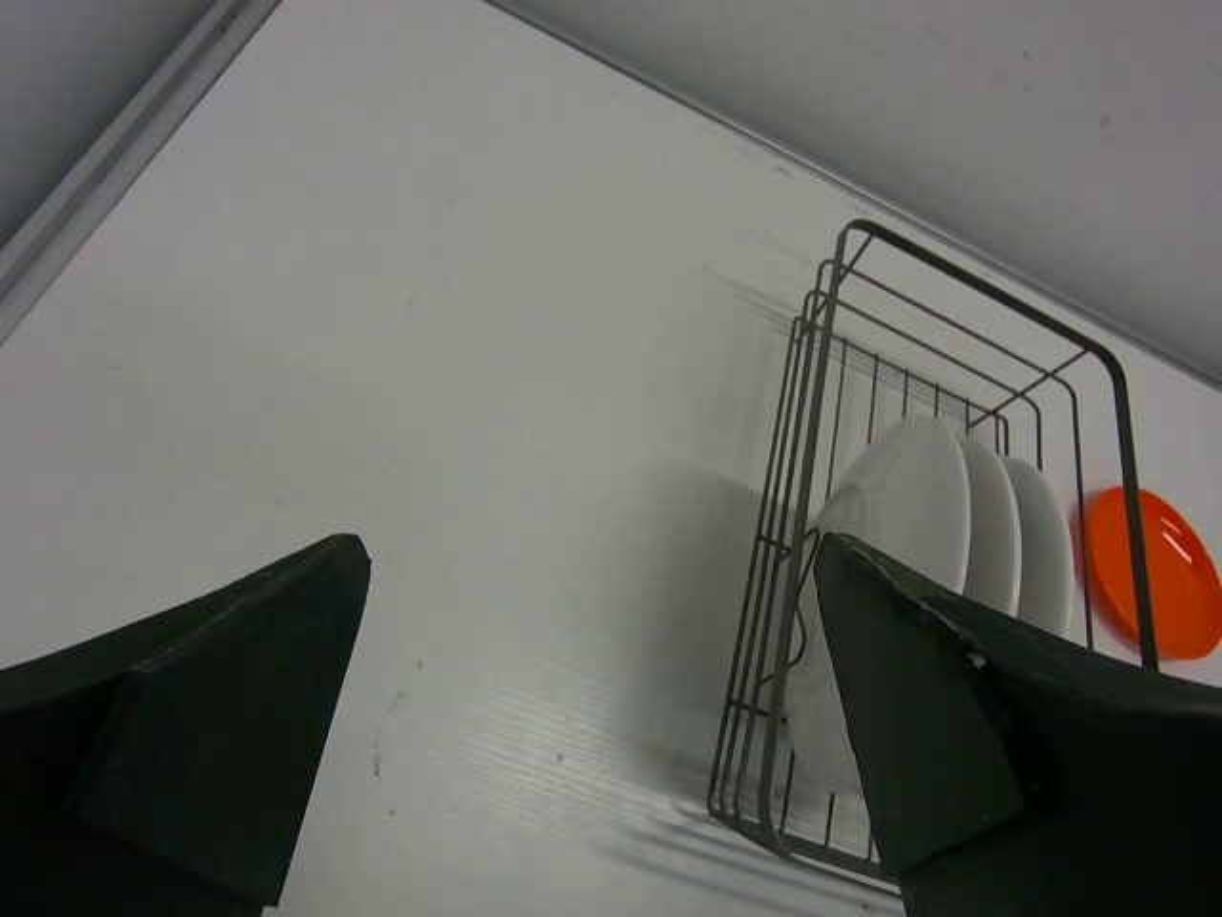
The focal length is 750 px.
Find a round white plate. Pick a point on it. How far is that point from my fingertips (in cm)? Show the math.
Where the fingertips would meet: at (586, 551), depth ≈ 14.9 cm
Round white plate: at (1045, 593), depth ≈ 31.4 cm
Ahead = object depth - fingertip depth = 31.4 - 14.9 = 16.5 cm
Right of the fingertips ≈ 18.8 cm
Down from the fingertips ≈ 3.6 cm
Straight-line distance = √(ahead² + right² + down²) = √(16.5² + 18.8² + 3.6²) = 25.3 cm
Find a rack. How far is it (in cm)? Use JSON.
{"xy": [898, 335], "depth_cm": 61.3}
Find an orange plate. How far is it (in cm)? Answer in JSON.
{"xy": [1186, 591], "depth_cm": 61.9}
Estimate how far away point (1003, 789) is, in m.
0.08
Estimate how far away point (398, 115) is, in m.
0.53
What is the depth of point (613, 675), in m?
0.43
